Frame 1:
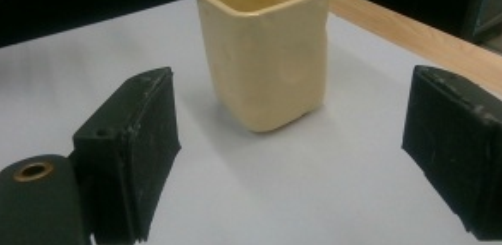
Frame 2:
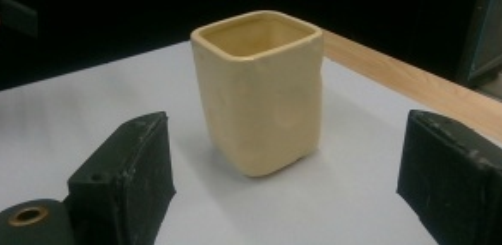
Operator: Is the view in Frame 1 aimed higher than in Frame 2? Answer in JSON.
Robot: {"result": "no"}
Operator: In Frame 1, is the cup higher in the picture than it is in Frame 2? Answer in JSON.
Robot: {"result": "yes"}
